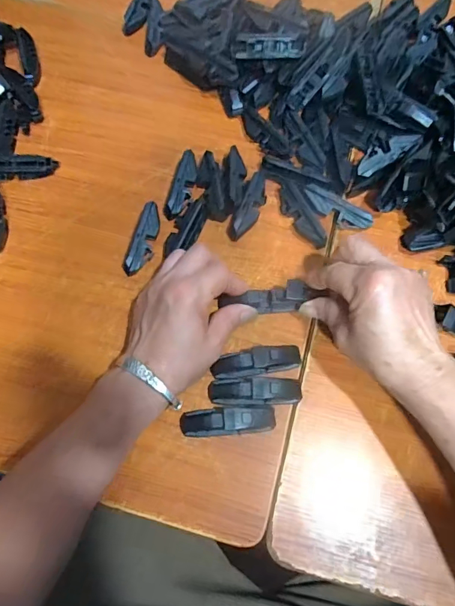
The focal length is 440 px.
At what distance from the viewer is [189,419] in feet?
1.189

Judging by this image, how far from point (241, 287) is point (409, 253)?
0.172 metres

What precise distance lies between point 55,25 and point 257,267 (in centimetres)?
41.0

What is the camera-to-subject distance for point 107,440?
1.022ft

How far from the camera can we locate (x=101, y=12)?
0.554m

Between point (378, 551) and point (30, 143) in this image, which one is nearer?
point (378, 551)

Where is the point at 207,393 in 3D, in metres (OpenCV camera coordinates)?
(-0.017, 0.078, 0.373)

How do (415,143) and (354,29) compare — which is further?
(354,29)

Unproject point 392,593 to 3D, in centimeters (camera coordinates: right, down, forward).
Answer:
(12.4, 21.8, 32.6)

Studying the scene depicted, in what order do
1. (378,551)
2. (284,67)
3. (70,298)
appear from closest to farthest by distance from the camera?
(378,551)
(70,298)
(284,67)

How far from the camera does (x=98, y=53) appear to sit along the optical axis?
521 millimetres

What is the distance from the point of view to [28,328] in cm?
39.8

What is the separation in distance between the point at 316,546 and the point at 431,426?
0.427ft

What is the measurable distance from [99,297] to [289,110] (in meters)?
0.275

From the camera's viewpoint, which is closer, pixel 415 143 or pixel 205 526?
pixel 205 526

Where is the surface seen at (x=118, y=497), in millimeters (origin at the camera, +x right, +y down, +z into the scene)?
(-86, 154, 345)

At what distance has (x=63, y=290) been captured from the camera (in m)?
0.408

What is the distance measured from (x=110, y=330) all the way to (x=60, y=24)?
409mm

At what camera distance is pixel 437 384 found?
293 millimetres

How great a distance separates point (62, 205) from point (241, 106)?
21.5cm

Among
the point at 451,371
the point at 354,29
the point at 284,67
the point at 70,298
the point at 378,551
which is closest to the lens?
the point at 451,371

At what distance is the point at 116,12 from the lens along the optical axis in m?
0.554

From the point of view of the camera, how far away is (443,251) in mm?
425
